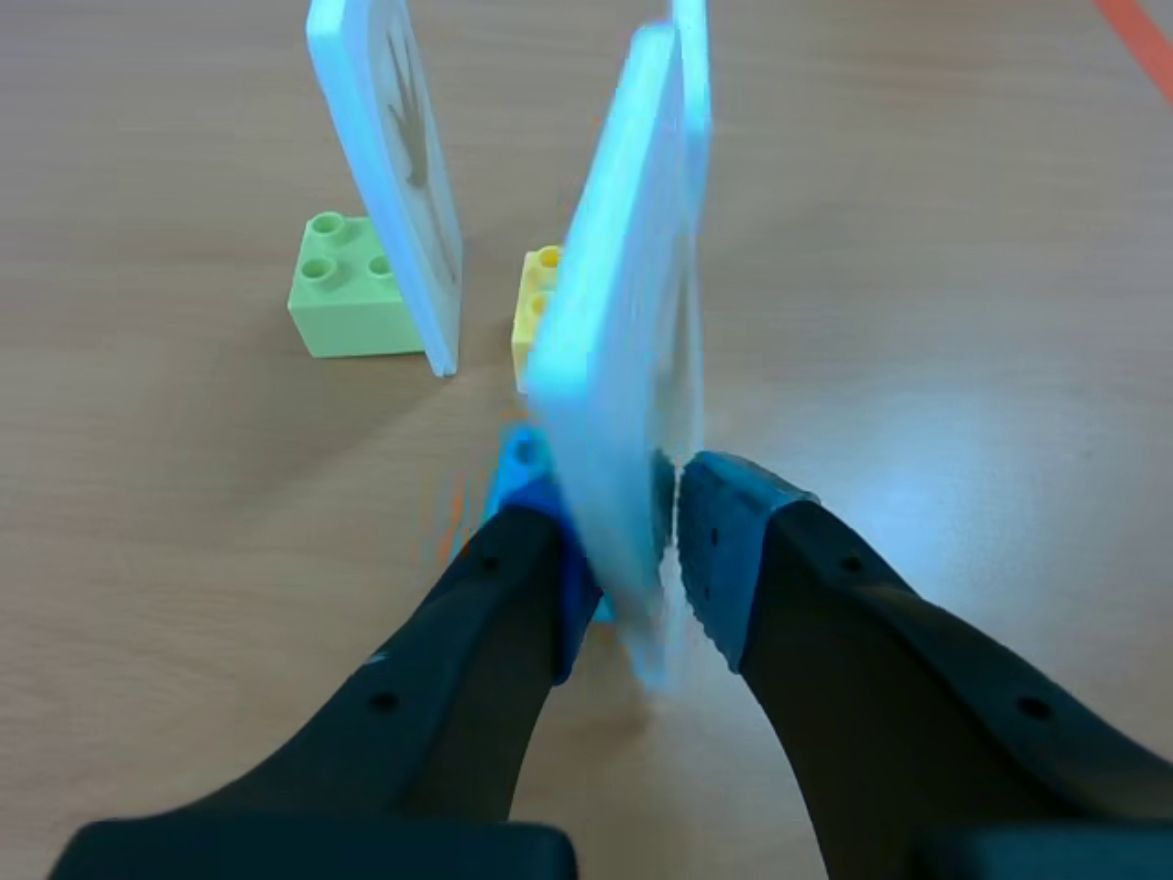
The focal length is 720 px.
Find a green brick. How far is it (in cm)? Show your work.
Location: (347, 285)
Edges: (312, 220), (366, 354)
Size in pixels = sqrt((366 - 312)^2 + (354 - 220)^2) = 144 px
Real size: about 3.5 cm
Depth = focal length * real size / size in pixels = 720 * 3.5 / 144 = 17.5 cm
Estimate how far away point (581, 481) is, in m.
0.099
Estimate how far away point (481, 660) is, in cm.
9.1
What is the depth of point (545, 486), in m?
0.130
